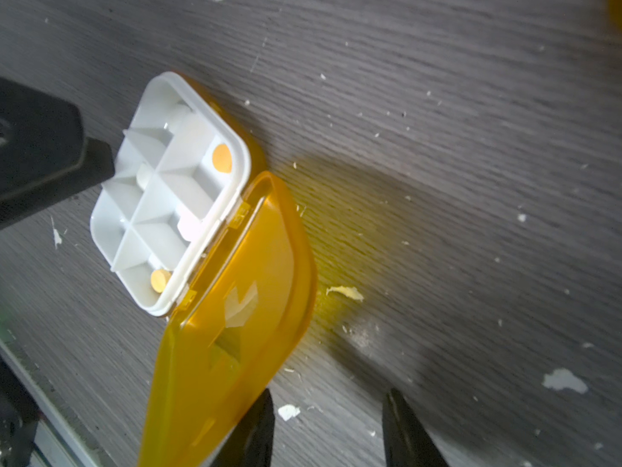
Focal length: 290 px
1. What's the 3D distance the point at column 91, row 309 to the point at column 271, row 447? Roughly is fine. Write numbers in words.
Seventeen centimetres
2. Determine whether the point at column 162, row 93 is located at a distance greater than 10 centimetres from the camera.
Yes
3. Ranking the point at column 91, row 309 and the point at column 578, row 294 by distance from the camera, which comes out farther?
The point at column 91, row 309
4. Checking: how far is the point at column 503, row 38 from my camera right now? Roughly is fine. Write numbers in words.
Eight centimetres
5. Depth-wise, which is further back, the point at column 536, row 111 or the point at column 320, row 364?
The point at column 320, row 364
